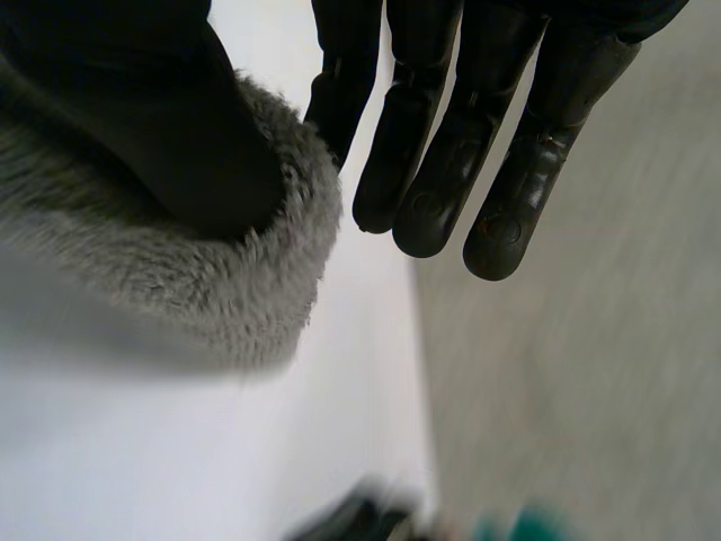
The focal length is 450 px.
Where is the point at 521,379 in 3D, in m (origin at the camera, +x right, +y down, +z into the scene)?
(0.227, 0.155, 0.610)

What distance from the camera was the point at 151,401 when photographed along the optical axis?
22.6 cm

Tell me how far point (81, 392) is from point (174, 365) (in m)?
0.053

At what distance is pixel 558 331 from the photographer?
594 millimetres

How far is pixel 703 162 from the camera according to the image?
21.14 inches

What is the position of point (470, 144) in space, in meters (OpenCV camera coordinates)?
(0.032, -0.034, 0.124)

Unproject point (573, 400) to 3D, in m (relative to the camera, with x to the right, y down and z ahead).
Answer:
(0.287, 0.177, 0.582)

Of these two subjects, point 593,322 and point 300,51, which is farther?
point 593,322

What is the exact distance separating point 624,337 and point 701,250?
5.38 inches

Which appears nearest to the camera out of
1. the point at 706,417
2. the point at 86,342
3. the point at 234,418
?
the point at 86,342

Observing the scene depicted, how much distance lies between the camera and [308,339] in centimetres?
37.4

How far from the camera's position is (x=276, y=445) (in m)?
0.316

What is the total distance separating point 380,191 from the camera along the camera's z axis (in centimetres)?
13.3

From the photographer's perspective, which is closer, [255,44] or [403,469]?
[255,44]

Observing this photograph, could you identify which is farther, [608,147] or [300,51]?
[608,147]

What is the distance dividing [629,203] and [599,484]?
1.190 feet

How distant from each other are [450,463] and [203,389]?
0.496 m

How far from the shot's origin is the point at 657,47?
56.3 centimetres

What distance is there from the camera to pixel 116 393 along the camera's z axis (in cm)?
20.9

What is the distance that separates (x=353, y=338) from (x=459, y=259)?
26.4cm

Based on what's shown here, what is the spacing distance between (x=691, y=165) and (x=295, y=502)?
0.588 metres

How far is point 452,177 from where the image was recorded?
12.4 cm

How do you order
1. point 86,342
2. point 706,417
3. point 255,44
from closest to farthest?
point 86,342, point 255,44, point 706,417
